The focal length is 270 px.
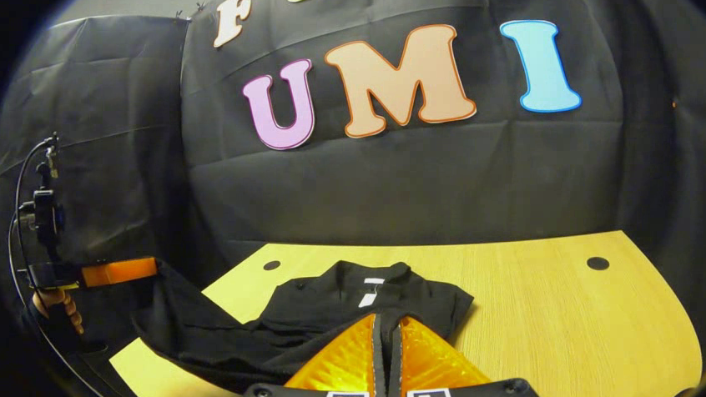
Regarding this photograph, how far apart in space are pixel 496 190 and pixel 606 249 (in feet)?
1.138

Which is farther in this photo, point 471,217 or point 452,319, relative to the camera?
point 471,217

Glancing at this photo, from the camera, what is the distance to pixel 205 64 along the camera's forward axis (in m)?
0.908

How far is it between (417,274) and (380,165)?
361 mm

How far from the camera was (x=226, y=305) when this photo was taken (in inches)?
23.46

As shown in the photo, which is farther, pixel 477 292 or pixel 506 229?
pixel 506 229

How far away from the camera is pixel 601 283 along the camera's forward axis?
349 mm

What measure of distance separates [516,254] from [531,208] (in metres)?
0.158

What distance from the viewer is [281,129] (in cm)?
85.0

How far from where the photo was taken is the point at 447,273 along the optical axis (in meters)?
0.560

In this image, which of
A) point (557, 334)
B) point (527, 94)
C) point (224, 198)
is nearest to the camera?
point (557, 334)

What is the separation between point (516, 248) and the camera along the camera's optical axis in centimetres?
57.9

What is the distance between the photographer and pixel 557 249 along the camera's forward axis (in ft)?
1.698

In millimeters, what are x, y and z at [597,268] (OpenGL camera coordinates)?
(516, -155, -392)

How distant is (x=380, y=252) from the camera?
0.743 metres

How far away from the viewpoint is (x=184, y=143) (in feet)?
3.493

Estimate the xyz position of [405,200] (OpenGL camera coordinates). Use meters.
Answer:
(0.147, -0.004, -0.756)

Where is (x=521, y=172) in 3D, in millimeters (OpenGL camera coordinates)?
(423, 86, -601)

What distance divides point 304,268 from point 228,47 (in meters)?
0.970

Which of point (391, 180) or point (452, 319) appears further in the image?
point (391, 180)

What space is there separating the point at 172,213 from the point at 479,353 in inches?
47.58

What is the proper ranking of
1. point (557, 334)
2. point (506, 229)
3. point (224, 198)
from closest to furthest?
1. point (557, 334)
2. point (506, 229)
3. point (224, 198)

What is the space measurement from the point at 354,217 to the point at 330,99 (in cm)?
40.5
